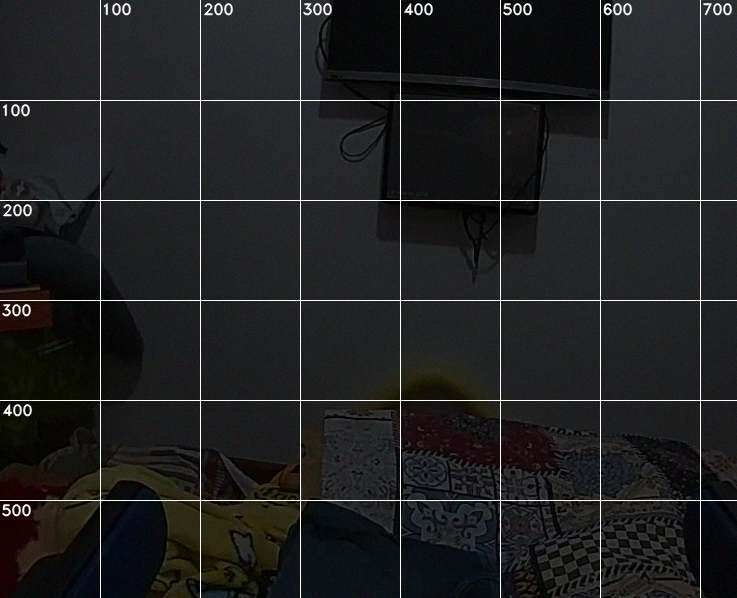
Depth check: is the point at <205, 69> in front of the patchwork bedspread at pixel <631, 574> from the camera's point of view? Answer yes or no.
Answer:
no
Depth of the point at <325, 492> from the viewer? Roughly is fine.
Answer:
around 0.8m
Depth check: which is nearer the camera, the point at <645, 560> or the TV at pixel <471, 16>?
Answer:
the point at <645, 560>
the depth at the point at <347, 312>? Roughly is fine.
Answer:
around 1.7m
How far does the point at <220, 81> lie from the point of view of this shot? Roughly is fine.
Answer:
around 1.7m
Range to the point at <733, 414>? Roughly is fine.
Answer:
around 1.6m
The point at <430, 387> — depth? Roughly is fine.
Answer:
around 1.7m
